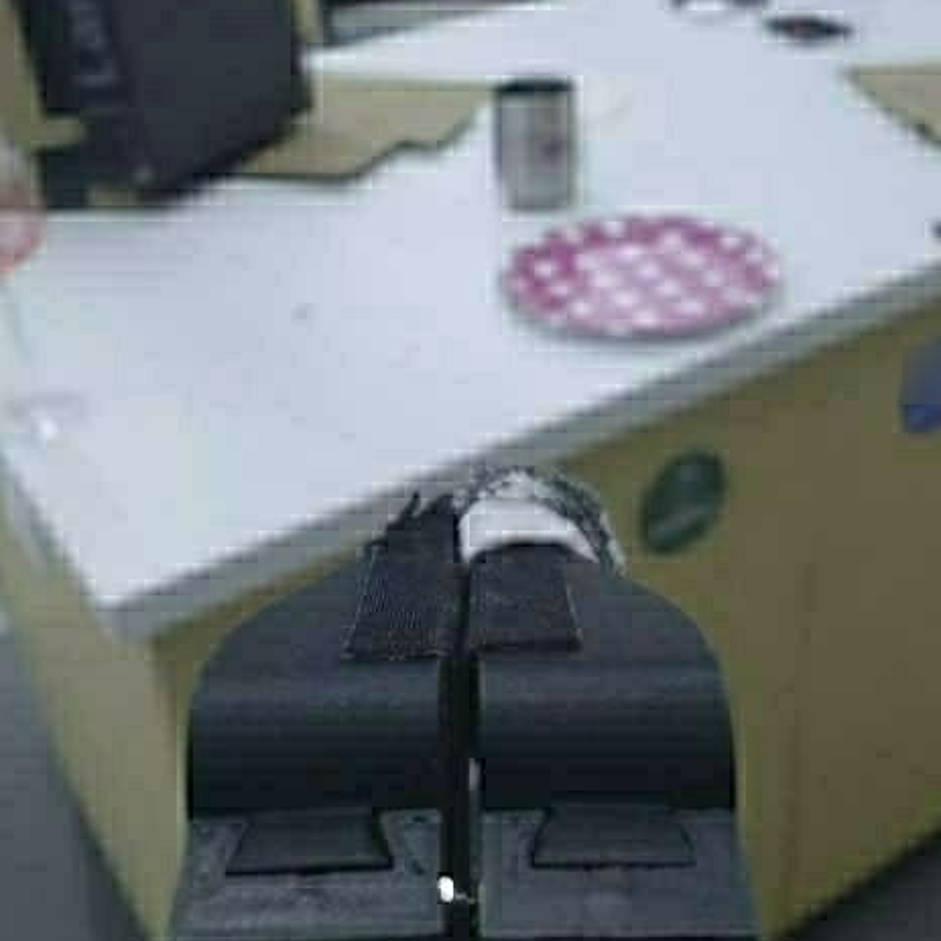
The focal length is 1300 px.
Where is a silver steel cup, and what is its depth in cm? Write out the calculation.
Position in the image: (535, 108)
Edges: (536, 78), (536, 210)
Span in pixels = 210 - 78 = 132 px
Real span: about 12.2 cm
Distance = focal length * real span / span in pixels = 1300 * 12.2 / 132 = 120.2 cm
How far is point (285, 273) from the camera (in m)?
1.09
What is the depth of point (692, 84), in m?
1.47
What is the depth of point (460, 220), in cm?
116.9
